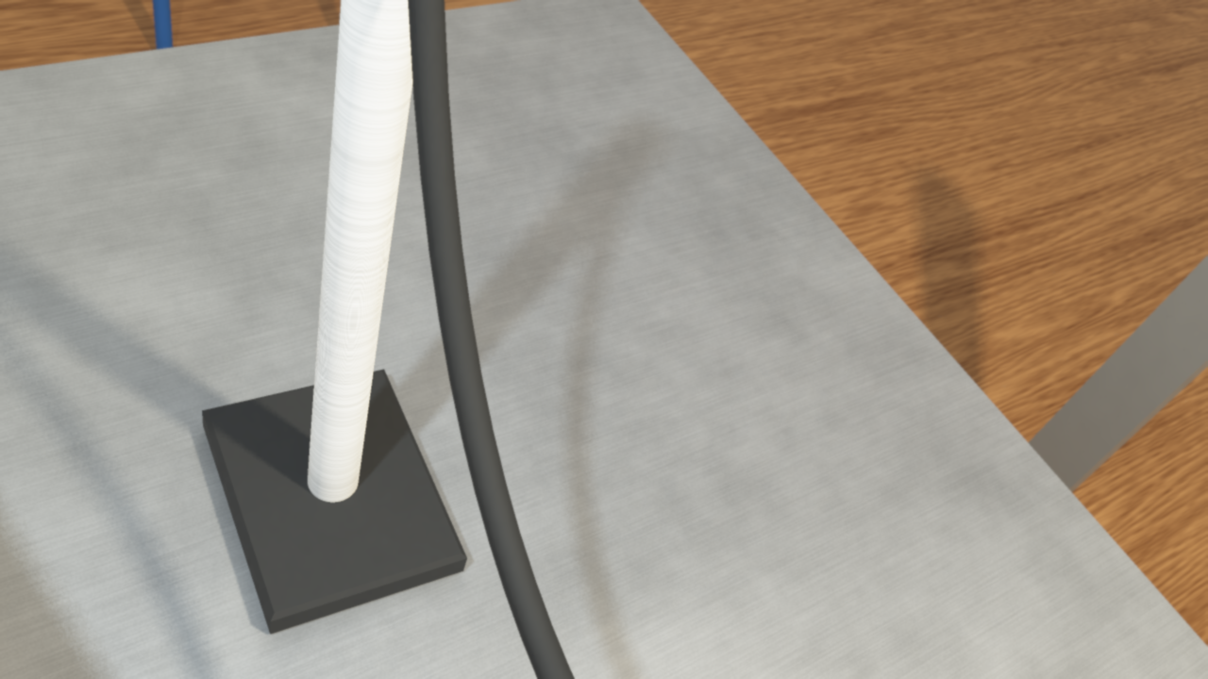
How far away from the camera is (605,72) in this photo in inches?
26.77

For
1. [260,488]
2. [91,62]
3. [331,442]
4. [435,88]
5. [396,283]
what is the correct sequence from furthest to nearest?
[91,62], [396,283], [260,488], [331,442], [435,88]

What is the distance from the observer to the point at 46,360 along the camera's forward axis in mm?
458

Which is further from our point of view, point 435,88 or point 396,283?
point 396,283

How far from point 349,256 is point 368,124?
2.03 inches

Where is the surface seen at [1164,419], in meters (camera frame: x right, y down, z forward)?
(1.026, 0.146, 1.999)

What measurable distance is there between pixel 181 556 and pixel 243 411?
0.206ft

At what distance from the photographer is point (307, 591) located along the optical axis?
0.406 meters

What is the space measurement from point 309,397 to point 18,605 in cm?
13.1

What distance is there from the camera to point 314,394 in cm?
38.8

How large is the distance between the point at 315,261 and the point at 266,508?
0.147 metres

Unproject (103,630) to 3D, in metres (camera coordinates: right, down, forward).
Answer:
(-0.181, 0.105, 0.394)

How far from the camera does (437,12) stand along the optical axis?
24.3cm

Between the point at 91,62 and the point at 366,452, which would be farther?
the point at 91,62

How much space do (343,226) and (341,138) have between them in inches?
1.25

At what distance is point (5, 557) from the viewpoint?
0.402m

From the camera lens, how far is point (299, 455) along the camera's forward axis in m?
0.441

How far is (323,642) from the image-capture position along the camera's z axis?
0.411m

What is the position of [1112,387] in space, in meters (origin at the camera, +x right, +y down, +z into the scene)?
(0.638, 0.060, 1.370)

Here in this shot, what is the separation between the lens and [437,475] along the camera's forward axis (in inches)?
18.43

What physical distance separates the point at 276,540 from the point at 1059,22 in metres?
2.943

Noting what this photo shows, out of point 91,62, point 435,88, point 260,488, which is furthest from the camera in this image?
point 91,62
